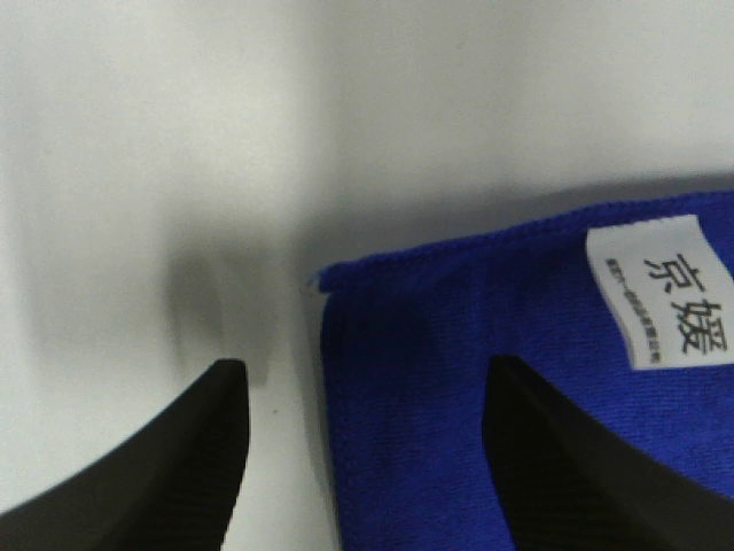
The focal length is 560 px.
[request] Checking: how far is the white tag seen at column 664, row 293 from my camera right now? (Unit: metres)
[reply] 0.133
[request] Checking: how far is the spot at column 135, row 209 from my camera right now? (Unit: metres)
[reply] 0.130
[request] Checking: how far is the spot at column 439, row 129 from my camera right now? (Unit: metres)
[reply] 0.130
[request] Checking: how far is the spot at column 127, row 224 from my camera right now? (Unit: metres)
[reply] 0.131
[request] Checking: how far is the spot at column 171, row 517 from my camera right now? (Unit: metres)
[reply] 0.076
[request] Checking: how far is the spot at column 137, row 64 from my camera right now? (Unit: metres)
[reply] 0.122
